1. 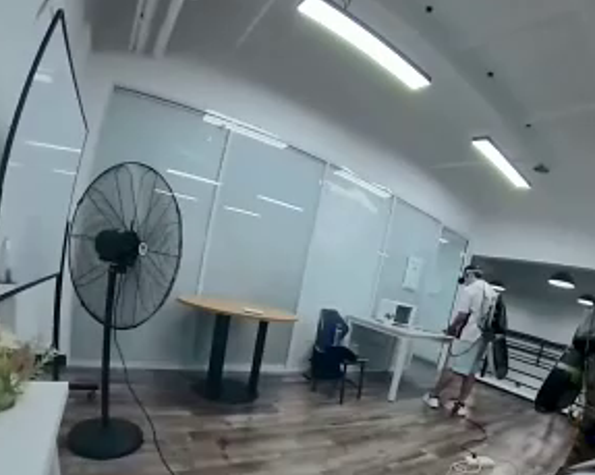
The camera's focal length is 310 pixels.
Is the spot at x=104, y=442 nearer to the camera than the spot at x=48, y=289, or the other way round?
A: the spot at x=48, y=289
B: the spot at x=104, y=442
B
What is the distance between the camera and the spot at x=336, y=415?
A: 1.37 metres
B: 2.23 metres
B
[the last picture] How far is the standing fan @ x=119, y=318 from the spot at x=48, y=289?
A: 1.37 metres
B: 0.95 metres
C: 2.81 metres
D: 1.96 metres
A
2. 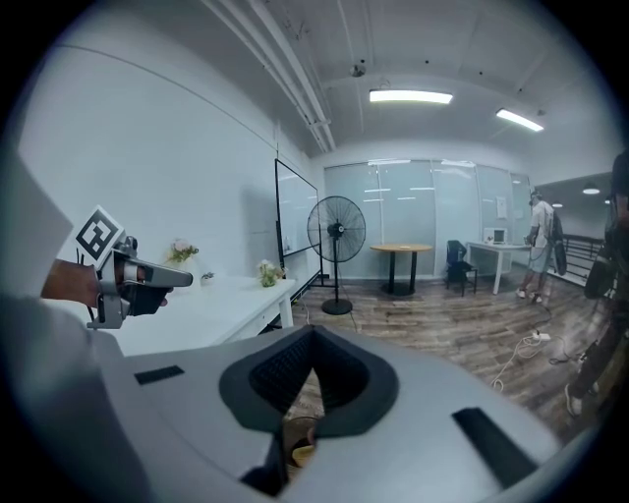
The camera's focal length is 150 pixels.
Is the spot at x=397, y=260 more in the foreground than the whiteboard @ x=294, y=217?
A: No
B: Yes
A
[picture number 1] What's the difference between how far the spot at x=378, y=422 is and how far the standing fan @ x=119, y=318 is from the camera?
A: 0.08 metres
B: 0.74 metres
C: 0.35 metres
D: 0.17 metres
B
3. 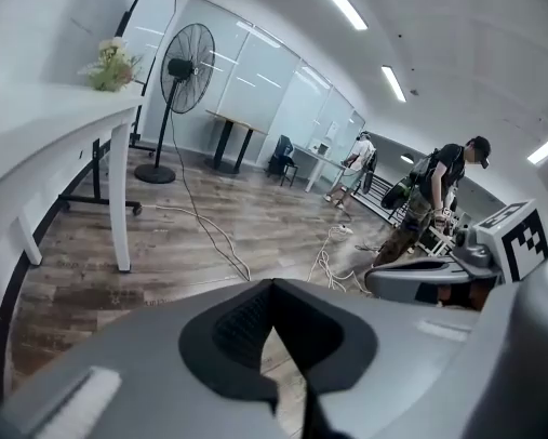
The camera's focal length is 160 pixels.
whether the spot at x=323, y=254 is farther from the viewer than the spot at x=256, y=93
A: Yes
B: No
B
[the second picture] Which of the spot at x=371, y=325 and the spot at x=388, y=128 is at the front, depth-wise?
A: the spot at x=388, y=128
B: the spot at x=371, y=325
B
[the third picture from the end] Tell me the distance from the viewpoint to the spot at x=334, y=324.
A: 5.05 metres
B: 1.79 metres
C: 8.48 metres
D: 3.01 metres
D
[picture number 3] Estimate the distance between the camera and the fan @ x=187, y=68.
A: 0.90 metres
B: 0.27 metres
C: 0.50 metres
A
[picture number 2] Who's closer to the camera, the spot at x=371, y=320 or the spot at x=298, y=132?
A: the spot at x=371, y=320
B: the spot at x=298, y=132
A
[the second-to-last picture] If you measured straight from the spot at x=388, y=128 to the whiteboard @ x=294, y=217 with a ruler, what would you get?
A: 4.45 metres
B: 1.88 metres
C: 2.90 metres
C
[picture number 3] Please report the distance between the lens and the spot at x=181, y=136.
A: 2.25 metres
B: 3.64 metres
A
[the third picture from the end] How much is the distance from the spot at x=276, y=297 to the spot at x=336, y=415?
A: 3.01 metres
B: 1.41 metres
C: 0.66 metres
B
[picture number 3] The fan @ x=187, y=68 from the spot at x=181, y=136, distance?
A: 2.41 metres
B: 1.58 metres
B
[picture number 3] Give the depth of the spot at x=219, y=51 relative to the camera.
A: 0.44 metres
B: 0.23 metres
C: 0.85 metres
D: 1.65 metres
D
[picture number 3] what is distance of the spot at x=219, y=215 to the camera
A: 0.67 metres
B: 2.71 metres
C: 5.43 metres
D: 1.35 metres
D
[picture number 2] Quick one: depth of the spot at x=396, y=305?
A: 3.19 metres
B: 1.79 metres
B
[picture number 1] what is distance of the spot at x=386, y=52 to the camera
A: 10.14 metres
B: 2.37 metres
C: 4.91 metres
B
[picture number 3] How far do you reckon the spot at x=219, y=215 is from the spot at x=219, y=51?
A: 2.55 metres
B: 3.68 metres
A
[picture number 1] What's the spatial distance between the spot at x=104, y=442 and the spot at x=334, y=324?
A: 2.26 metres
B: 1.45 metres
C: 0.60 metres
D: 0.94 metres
A
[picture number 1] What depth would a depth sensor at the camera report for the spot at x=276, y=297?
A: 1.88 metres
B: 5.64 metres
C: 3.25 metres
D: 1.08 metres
C
